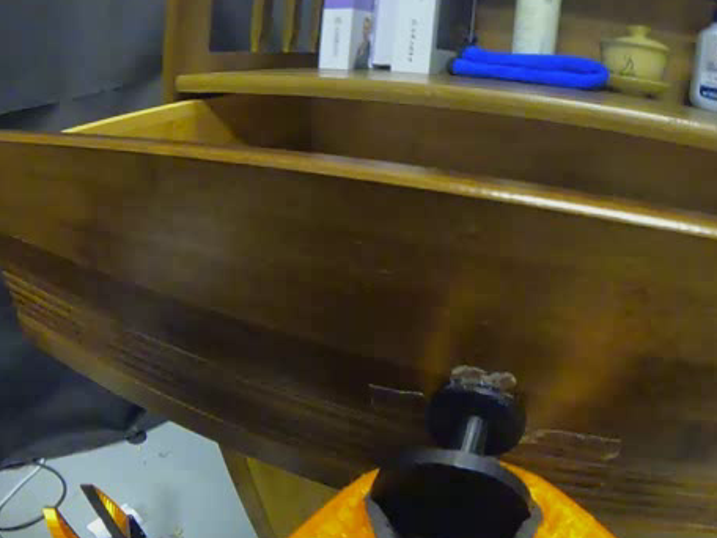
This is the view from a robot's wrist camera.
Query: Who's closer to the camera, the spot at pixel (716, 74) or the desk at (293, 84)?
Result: The desk at (293, 84) is closer to the camera.
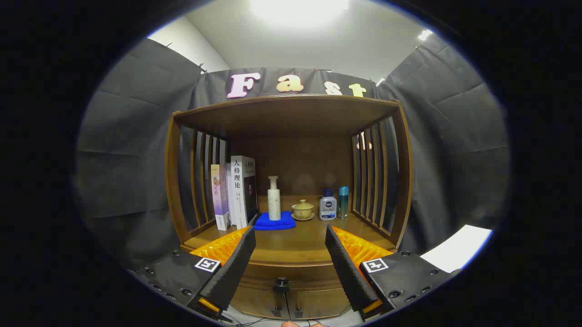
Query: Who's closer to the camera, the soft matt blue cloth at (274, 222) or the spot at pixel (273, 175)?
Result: The soft matt blue cloth at (274, 222) is closer to the camera.
